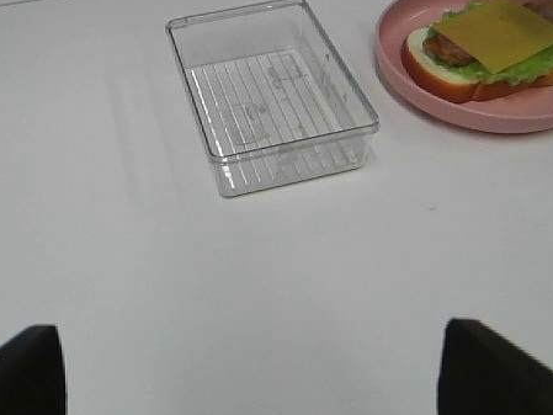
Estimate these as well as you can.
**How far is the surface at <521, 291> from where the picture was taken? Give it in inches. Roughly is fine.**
about 17 inches

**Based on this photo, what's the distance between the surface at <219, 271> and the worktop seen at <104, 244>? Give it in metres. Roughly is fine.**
about 0.09 metres

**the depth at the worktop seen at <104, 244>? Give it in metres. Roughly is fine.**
about 0.44 metres

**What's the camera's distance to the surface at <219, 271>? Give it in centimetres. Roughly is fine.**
about 43 centimetres

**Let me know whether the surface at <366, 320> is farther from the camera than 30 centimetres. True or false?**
true

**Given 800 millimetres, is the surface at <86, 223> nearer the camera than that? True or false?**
true

